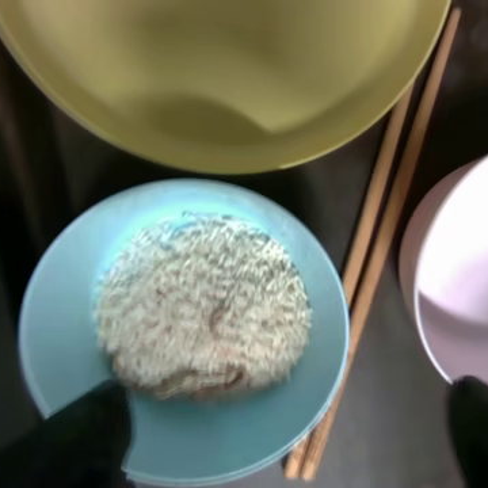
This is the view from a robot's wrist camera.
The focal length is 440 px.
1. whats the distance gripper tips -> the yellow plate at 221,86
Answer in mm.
145mm
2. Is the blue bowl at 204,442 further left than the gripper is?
yes
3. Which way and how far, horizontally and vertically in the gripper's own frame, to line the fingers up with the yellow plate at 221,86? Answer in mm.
left: 28mm, up: 50mm
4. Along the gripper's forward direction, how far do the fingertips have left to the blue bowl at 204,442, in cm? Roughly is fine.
6cm
